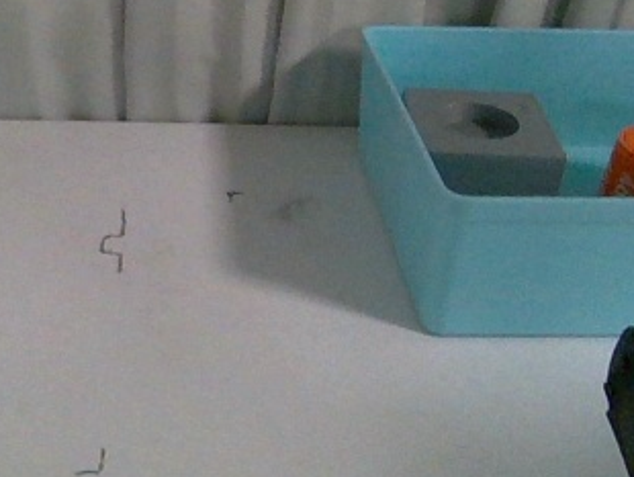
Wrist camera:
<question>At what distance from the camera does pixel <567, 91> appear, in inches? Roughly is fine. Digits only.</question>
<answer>26</answer>
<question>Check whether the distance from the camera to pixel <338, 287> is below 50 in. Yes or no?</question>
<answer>Yes</answer>
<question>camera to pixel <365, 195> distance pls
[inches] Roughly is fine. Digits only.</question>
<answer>24</answer>
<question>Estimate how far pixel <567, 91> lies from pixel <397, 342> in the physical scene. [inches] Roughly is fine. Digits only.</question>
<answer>11</answer>
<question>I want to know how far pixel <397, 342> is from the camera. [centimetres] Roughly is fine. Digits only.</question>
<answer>49</answer>
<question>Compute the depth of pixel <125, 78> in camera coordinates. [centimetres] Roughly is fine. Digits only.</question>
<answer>64</answer>
